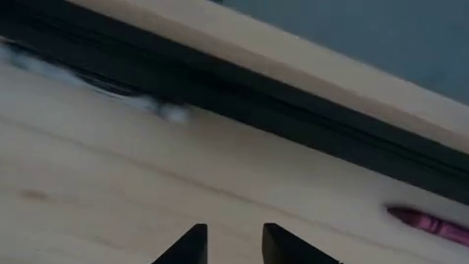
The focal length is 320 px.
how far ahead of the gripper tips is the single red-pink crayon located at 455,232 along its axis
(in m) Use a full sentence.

To be level with the single red-pink crayon located at 455,232, the gripper must still advance 0.043 meters.

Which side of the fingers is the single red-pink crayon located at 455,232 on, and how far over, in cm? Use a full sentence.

Taken left-right from the claw, the single red-pink crayon located at 455,232 is located 11.3 centimeters right.

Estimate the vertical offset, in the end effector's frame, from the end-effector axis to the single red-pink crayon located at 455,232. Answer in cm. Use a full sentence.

In the gripper frame, the vertical correction needed to align with the single red-pink crayon located at 455,232 is 2.5 centimeters down.

